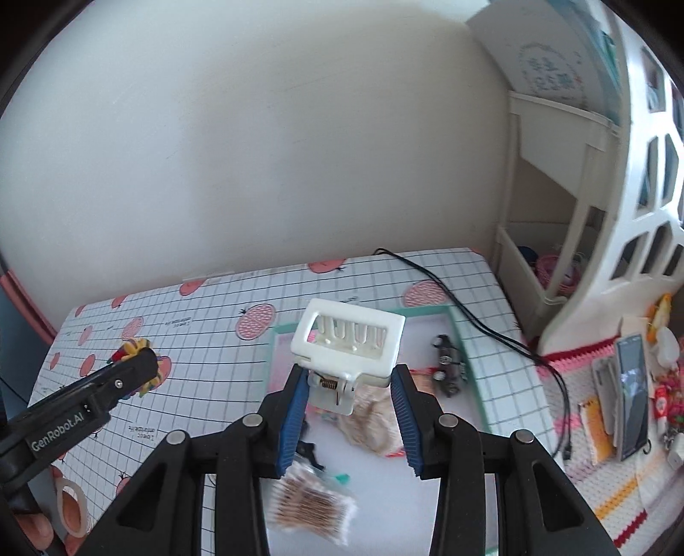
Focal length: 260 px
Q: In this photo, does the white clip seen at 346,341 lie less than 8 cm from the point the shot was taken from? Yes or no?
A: no
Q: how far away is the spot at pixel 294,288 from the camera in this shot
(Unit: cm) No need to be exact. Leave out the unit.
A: 41
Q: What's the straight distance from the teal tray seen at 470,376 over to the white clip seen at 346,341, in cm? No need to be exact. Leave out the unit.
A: 18
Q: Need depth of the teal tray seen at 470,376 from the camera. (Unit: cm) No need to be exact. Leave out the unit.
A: 25
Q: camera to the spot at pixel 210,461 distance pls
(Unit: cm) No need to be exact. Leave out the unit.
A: 6
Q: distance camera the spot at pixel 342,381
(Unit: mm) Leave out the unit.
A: 114
